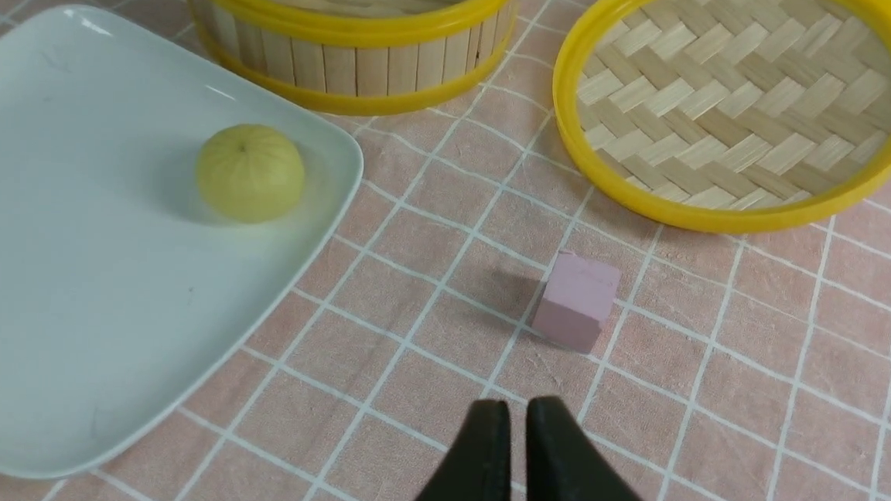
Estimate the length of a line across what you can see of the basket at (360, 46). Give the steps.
Physical size ~ 19.7 cm
Edges: (206, 47), (506, 47)
Size in the image = 506 - 206 = 300 px
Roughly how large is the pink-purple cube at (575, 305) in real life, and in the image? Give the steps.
Physical size ~ 4.8 cm
Edges: (561, 344), (592, 260)
Size in the image = sqrt((592 - 561)**2 + (344 - 260)**2) = 90 px
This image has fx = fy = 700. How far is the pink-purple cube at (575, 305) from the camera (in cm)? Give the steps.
Depth = focal length * physical size / size in the image = 700 * 4.8 / 90 = 37.3 cm
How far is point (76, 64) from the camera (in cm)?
42.3
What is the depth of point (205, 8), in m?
0.43
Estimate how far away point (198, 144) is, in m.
0.41
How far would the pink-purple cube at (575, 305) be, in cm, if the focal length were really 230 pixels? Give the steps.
Depth = focal length * physical size / size in the image = 230 * 4.8 / 90 = 12.3 cm
